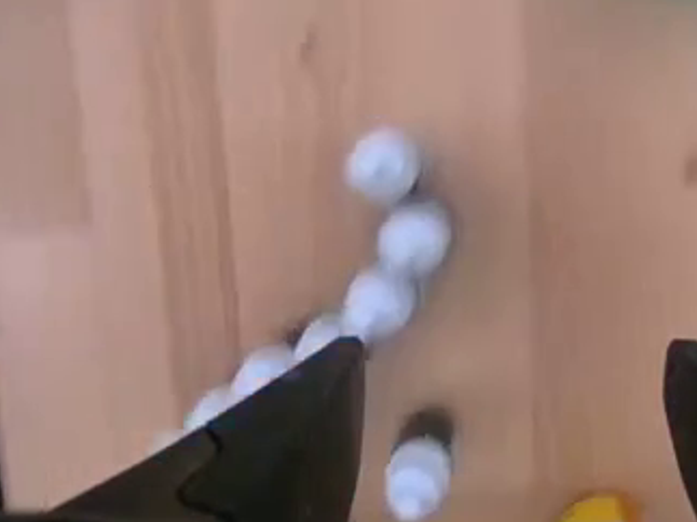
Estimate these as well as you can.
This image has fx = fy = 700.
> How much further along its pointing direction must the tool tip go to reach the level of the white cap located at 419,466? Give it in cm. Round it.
Close to 6 cm.
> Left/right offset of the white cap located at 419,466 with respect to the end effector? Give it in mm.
About 20 mm to the left.
